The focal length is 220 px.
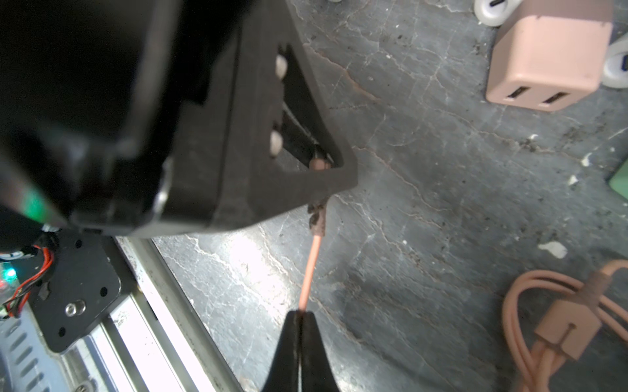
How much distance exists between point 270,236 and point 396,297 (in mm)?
85

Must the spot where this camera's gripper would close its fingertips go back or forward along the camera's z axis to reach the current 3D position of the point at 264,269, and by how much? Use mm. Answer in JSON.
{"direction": "forward", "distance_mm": 50}

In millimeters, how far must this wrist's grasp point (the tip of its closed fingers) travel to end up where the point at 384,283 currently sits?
61

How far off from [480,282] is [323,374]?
0.376 feet

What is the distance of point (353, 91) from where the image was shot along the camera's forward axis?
151mm

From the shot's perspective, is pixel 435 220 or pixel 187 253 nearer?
pixel 435 220

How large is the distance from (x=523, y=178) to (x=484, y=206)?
0.089ft

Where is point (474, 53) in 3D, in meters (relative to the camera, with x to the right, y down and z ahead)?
(0.111, -0.086, 0.142)

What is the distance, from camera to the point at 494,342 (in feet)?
0.393

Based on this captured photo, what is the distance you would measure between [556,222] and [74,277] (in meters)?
0.310

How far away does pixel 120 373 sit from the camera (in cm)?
15.2

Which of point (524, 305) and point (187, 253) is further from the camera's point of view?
point (187, 253)

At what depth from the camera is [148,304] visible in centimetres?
15.7

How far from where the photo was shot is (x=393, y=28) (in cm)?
15.3

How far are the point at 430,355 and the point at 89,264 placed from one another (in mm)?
230

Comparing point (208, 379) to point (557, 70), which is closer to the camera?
point (557, 70)

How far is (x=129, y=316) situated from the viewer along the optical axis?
15.7 centimetres

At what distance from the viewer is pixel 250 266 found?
0.147m

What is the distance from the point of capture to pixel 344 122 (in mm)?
150

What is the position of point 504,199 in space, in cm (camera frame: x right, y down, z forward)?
(11.8, 0.1, 12.8)

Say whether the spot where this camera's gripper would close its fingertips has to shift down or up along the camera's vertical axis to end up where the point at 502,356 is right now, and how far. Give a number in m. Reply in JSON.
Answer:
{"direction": "down", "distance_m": 0.030}

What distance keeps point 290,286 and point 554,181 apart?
0.165 m

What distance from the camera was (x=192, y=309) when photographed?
0.153m

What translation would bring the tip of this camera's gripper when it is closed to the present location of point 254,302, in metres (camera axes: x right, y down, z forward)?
(-0.032, 0.014, 0.048)

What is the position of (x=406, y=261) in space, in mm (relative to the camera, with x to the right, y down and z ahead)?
(62, 37, 132)
